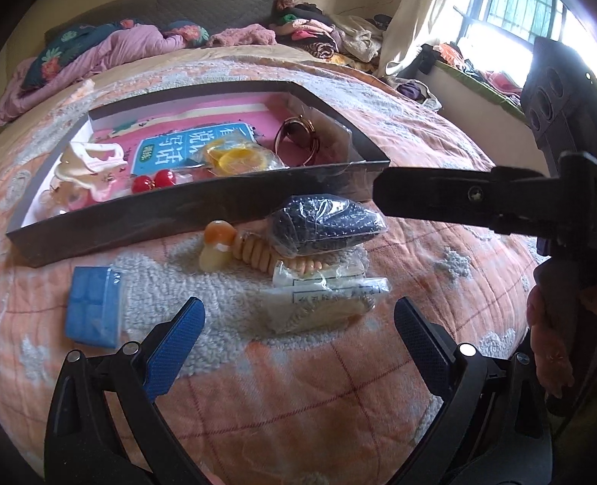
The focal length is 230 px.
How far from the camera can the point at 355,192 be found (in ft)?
0.57

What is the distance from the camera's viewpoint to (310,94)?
252mm

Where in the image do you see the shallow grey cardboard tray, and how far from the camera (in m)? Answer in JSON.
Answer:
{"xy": [146, 218], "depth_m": 0.117}

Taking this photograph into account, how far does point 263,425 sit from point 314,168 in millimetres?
144

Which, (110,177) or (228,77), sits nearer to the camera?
(110,177)

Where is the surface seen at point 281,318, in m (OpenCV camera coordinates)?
(-0.008, 0.038, 0.113)

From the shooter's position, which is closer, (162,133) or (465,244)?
(465,244)

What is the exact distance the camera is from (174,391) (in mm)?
85

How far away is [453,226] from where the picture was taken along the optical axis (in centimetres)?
18.8

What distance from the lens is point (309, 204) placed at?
13.4 cm

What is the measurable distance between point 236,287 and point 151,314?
5.3 cm

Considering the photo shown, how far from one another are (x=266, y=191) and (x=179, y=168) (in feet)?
0.31

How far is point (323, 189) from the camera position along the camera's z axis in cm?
15.7

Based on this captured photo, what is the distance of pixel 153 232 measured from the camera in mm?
127

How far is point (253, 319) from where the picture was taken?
0.391 ft

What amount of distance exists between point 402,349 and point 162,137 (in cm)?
28.6

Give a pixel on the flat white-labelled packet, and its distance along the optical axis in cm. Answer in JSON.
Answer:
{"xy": [325, 298], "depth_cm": 11.4}

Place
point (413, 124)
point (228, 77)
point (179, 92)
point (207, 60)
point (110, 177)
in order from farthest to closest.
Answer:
point (207, 60) → point (228, 77) → point (413, 124) → point (179, 92) → point (110, 177)

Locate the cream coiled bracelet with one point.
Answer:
(257, 253)

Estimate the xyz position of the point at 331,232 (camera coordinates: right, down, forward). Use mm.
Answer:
(19, -6, 135)
